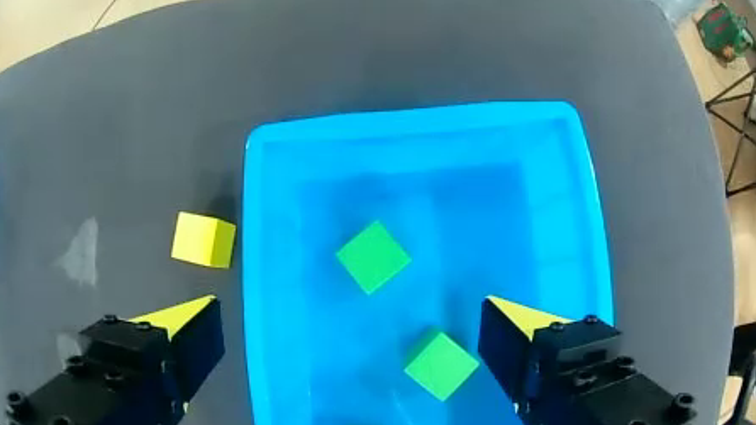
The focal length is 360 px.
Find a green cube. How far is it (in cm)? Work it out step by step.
Location: (373, 256)
Endpoints: (356, 235), (389, 278)
Apparent size = √((389 - 356)² + (278 - 235)²) = 54 px
Real size ≈ 2.8 cm
Distance from the camera = focal length × real size / apparent size = 360 × 2.8 / 54 = 18.7 cm
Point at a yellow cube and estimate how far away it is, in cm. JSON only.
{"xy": [204, 239], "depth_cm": 20.1}
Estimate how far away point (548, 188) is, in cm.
18.8
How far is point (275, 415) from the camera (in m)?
0.137
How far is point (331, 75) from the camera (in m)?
0.257
